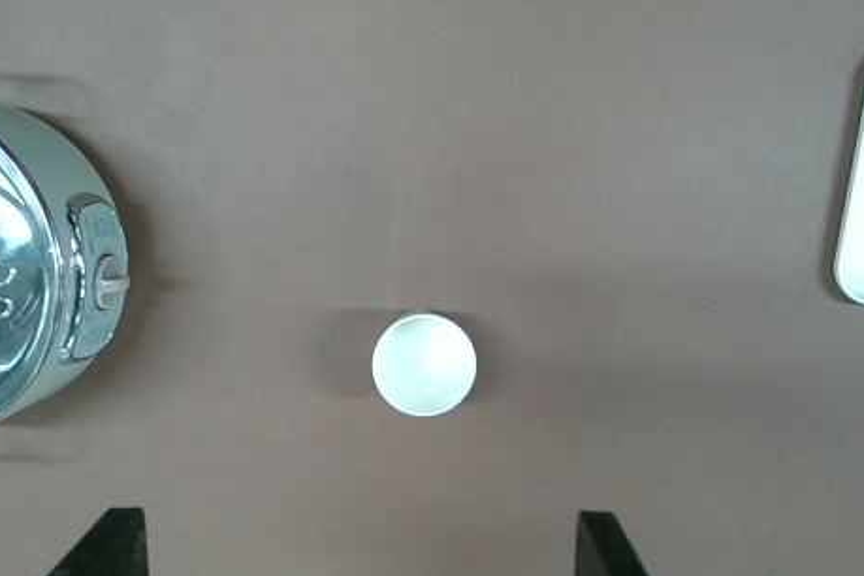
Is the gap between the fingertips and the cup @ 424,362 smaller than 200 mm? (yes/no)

No.

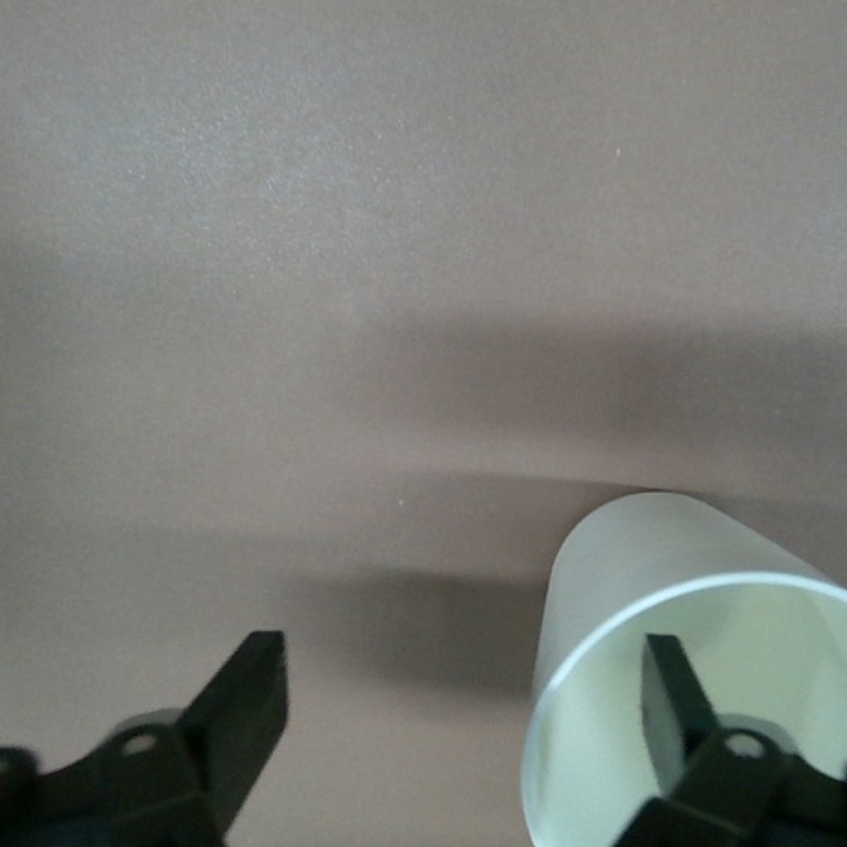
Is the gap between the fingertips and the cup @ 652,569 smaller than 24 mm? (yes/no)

No.

